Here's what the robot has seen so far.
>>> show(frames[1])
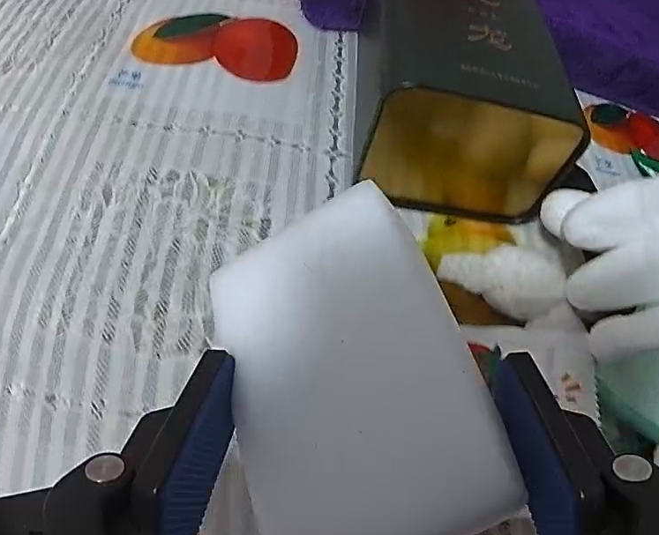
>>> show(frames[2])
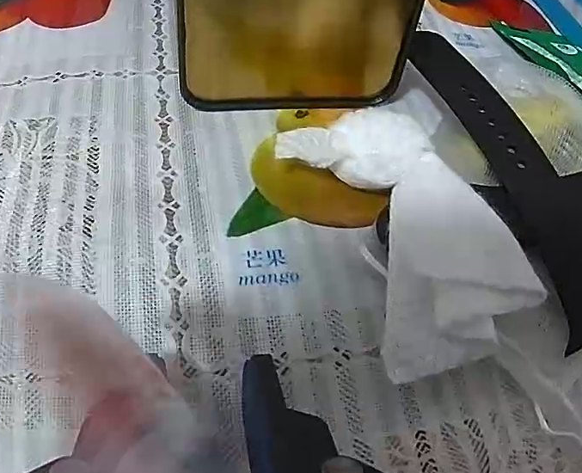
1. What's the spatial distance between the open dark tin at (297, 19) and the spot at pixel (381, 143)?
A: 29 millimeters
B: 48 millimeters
B
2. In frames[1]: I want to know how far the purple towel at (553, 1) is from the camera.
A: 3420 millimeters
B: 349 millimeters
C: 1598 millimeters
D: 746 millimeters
B
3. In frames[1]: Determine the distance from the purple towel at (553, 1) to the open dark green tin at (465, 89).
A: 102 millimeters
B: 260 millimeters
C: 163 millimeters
B
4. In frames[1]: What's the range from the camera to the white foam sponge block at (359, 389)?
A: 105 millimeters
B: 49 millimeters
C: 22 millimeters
A
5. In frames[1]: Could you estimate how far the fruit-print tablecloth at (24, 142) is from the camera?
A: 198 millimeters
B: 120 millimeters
A
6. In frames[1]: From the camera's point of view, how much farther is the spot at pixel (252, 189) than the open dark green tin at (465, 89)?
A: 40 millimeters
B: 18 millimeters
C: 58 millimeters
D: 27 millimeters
A
